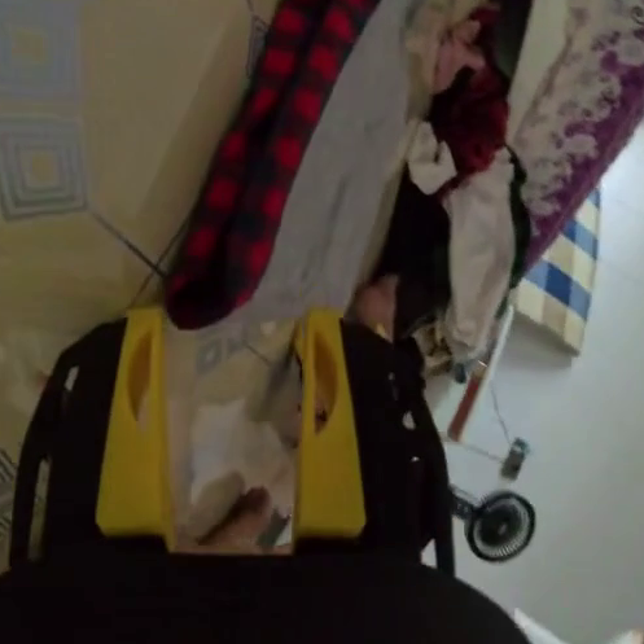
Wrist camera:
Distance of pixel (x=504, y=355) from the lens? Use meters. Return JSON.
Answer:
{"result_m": 1.79}
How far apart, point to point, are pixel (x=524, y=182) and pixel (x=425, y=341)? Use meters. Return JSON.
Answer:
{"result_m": 0.59}
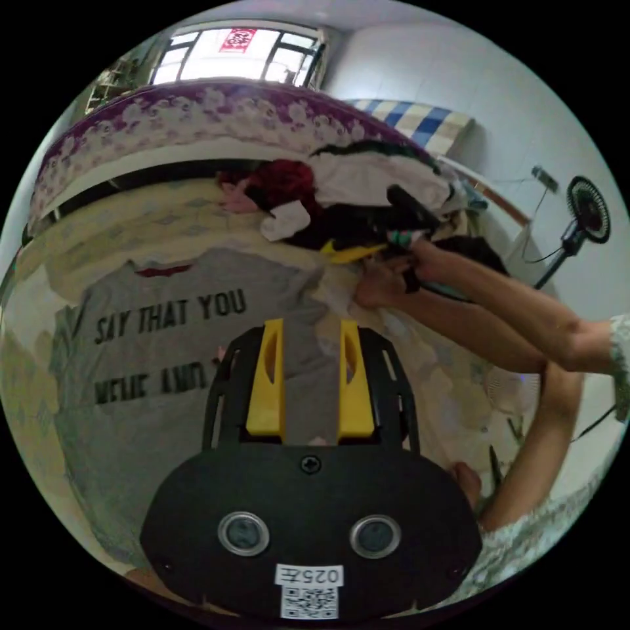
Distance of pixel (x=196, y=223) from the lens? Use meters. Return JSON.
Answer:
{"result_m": 0.48}
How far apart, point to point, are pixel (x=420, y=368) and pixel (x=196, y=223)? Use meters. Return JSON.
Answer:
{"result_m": 0.77}
